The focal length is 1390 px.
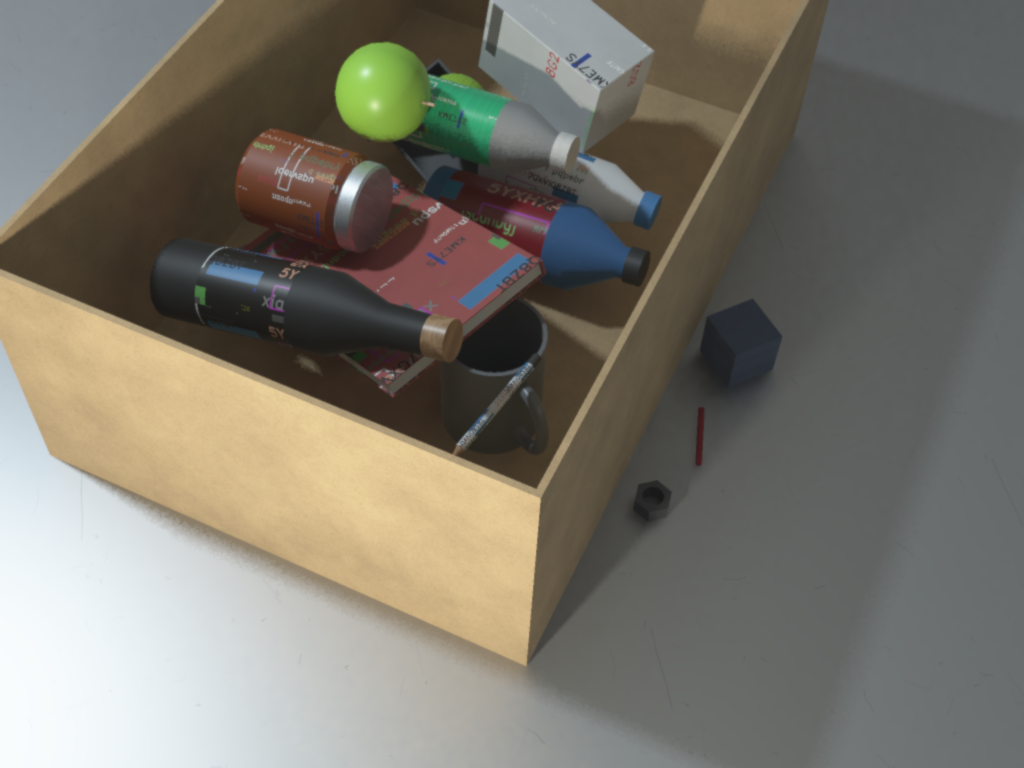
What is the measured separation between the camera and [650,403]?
106.5 cm

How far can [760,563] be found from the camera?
3.355 ft

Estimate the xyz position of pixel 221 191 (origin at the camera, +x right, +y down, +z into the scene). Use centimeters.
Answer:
(-24.0, -15.9, 115.1)

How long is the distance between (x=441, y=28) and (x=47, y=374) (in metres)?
0.59

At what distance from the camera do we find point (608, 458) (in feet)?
3.19

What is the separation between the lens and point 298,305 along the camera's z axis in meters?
0.95

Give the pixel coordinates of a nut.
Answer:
(656, 492)

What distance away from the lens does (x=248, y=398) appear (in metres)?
0.86

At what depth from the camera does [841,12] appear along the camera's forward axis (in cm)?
140.5

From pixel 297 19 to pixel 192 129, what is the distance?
158 millimetres

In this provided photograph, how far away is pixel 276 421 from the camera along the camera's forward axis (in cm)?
86.2

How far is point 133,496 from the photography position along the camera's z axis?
104.1 centimetres

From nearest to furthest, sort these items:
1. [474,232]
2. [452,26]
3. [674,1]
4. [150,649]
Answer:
[150,649] < [474,232] < [674,1] < [452,26]

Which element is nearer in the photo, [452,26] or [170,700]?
[170,700]

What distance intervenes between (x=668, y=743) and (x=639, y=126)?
1.961ft

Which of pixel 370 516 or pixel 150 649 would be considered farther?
pixel 150 649

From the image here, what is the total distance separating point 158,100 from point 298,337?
0.699 feet

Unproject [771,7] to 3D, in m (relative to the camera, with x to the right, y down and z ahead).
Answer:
(0.224, -0.325, 1.203)
